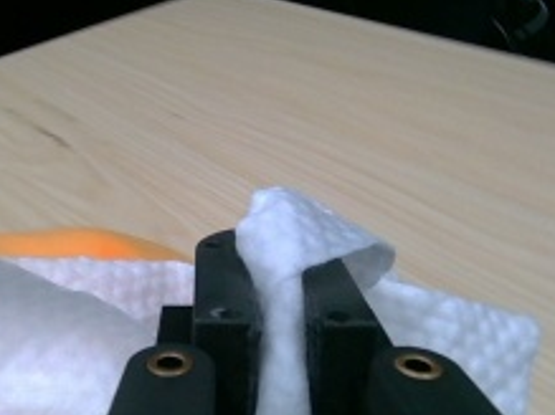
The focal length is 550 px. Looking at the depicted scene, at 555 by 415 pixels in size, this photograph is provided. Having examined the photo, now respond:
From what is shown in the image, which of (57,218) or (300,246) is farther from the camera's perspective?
(57,218)

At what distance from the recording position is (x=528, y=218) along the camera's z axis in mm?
311

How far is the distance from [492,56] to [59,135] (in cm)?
35.9

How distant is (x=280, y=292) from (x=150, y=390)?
3.2 centimetres

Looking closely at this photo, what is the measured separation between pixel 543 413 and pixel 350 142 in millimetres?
206

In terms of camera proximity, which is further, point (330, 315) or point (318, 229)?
point (318, 229)

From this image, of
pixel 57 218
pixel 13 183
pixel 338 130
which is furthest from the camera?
pixel 338 130

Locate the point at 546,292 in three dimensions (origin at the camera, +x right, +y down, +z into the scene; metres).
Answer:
(0.121, 0.039, 0.267)

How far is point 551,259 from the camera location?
285mm

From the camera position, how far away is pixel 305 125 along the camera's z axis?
0.393m

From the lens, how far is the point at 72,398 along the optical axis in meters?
0.089

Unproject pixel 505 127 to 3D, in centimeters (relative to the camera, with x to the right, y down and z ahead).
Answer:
(15.0, -5.3, 39.3)

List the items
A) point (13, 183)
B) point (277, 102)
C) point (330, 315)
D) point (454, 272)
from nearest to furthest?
point (330, 315) < point (454, 272) < point (13, 183) < point (277, 102)

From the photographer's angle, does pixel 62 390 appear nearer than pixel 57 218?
Yes

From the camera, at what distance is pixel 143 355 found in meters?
0.067

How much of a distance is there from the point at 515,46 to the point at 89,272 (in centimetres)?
185.4

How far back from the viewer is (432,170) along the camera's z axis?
1.143 feet

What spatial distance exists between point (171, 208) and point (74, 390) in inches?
8.96

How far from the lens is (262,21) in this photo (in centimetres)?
57.4

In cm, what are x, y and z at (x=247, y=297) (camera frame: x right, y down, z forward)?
(-0.5, 1.3, 8.1)

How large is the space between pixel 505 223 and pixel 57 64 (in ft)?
1.295

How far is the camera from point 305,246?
0.311ft

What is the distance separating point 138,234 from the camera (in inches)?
11.57
